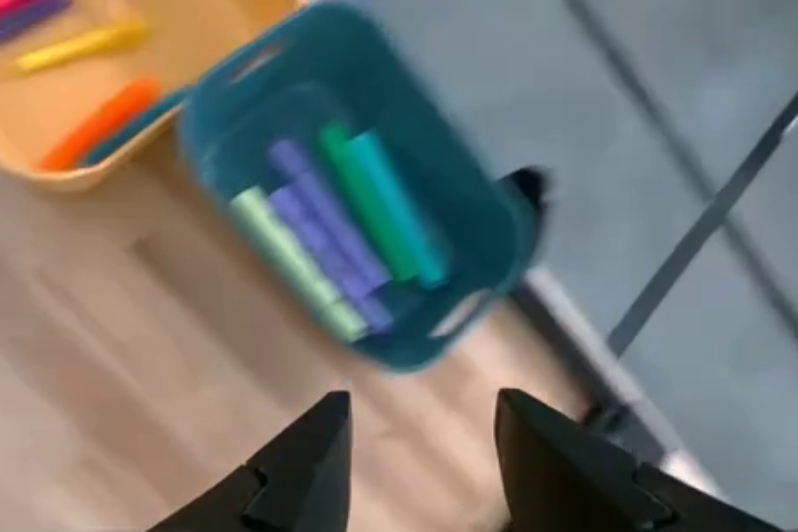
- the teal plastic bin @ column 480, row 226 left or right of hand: Right
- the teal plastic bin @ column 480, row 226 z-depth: 39.3 cm
